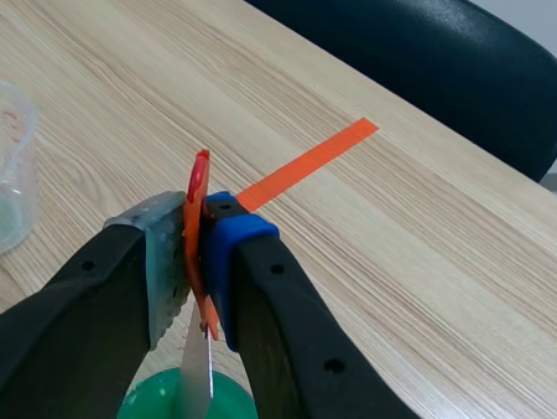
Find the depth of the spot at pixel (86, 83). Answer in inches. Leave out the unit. 16.7
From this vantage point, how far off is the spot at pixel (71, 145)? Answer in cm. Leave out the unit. 37.2
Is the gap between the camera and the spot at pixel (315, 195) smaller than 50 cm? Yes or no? yes
